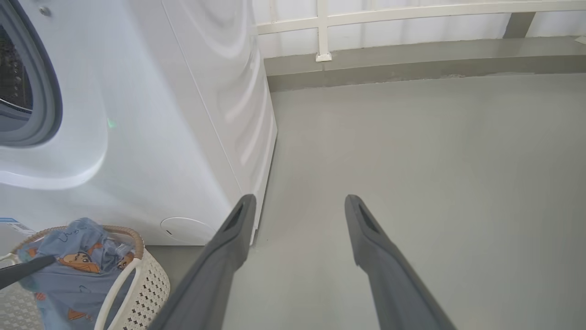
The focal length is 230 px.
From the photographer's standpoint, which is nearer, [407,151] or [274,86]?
[407,151]

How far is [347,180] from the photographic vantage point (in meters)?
0.578

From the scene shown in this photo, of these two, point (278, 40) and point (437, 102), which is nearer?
point (437, 102)

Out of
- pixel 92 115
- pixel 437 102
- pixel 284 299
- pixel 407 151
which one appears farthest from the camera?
pixel 437 102

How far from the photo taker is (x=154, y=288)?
0.372m

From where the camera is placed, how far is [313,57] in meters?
1.040

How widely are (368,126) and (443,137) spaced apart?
0.705 feet

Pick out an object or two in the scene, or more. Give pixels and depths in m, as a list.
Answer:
- pale white wall [284, 43]: 1.027 m
- white post [322, 27]: 0.911 m
- raised grey kerb [412, 59]: 0.903 m
- floor [435, 146]: 0.625 m
- white rail [435, 12]: 0.841 m

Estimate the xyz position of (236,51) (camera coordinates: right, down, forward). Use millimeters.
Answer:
(-98, -200, 400)

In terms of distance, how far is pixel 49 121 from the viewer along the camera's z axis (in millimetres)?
287

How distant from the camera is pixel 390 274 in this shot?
6.8cm

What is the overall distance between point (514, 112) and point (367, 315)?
77.8 cm

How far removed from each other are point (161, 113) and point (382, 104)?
2.476 feet

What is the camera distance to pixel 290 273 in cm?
42.8

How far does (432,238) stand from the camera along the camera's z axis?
441 millimetres

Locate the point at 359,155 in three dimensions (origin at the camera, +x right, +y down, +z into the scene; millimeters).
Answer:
(192, -26, 642)

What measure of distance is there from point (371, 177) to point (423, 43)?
2.714 feet

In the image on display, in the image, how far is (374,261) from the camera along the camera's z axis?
0.248 feet
